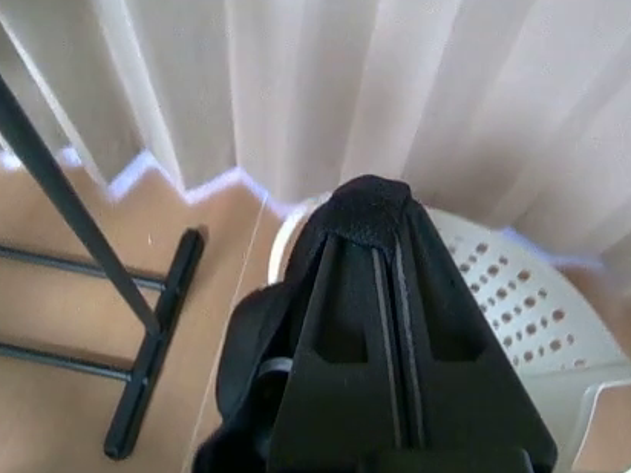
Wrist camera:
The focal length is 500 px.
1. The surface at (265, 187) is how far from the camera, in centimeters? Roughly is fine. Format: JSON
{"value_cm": 101}
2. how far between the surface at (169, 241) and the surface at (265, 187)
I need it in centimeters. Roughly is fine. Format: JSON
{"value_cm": 21}
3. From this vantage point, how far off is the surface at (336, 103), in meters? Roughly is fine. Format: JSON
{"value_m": 0.73}
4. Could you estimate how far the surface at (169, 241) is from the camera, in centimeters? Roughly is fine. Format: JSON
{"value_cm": 97}
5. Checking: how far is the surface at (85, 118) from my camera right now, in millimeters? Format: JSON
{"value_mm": 866}
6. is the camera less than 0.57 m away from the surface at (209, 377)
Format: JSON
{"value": false}
